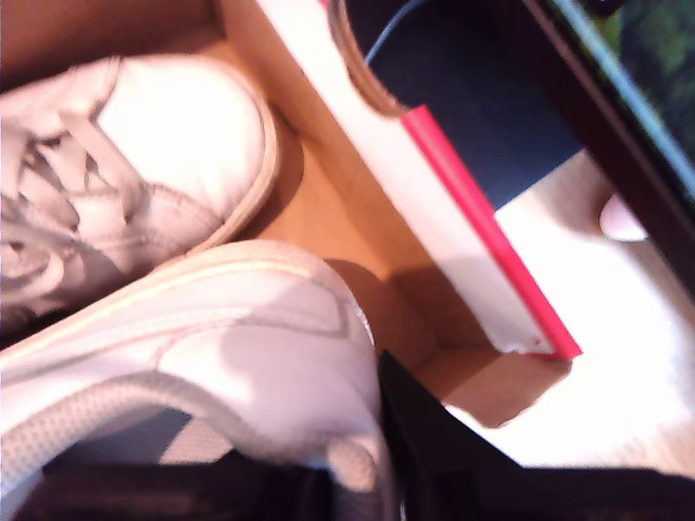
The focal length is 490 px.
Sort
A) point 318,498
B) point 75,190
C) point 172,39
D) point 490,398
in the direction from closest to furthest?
point 318,498 < point 490,398 < point 75,190 < point 172,39

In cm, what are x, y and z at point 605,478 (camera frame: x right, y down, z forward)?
(2.8, 2.5, 5.6)

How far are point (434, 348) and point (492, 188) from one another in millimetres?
94

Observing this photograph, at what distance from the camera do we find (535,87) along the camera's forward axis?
28.3cm

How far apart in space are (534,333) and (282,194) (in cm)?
14.0

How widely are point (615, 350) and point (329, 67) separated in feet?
0.73

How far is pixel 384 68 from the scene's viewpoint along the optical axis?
0.866ft

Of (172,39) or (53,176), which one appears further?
(172,39)

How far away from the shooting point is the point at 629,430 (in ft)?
0.89

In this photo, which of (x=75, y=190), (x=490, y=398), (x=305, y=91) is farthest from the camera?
(x=305, y=91)

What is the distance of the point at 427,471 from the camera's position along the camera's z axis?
0.08 m

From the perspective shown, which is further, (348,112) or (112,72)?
(112,72)

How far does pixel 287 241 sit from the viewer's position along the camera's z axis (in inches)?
9.31

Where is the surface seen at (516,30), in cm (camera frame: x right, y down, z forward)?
(5.2, -7.4, 16.1)

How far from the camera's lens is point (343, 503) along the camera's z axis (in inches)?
2.92

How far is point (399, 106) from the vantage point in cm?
14.8

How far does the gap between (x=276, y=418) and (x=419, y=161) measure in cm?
9.6

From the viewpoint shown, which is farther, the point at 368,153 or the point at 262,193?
the point at 262,193

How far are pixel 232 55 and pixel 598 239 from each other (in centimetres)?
22.4

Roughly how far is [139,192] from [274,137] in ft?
0.19

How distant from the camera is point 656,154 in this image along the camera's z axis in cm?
14.4

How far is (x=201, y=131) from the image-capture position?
7.63 inches

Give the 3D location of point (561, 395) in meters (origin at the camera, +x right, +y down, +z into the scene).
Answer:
(0.111, 0.072, 0.264)
